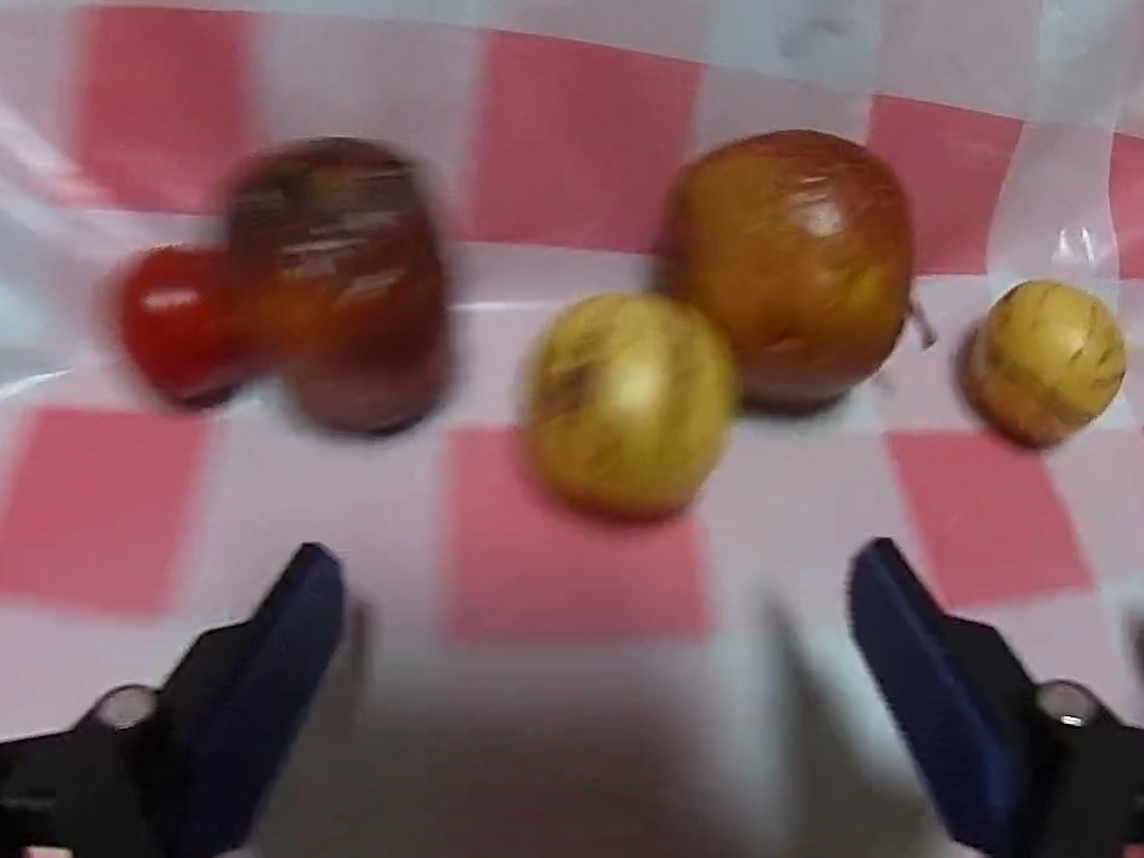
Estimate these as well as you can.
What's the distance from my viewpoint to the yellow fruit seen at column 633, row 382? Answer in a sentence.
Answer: The yellow fruit seen at column 633, row 382 sits about 5.7 in away.
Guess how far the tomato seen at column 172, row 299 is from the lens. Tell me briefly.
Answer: Approximately 6.0 in.
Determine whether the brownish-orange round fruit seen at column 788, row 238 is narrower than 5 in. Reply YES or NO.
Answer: YES
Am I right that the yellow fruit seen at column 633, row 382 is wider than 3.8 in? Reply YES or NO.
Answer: NO
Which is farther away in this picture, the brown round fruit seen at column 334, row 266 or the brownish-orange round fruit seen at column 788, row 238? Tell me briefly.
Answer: Looks like the brownish-orange round fruit.
